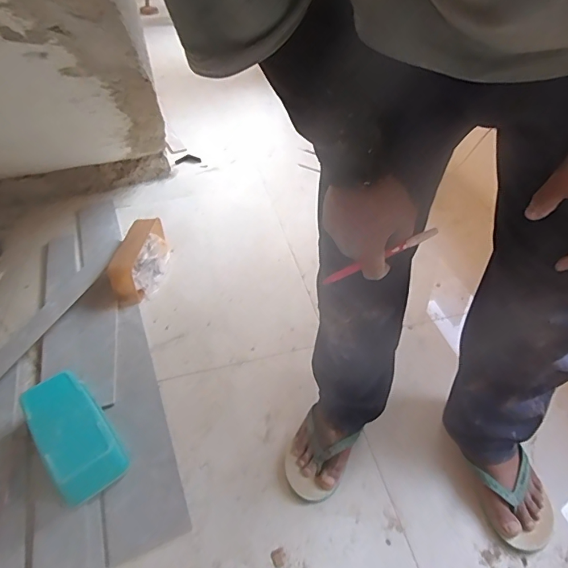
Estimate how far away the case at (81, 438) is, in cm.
83.5
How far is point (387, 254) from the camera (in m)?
0.518
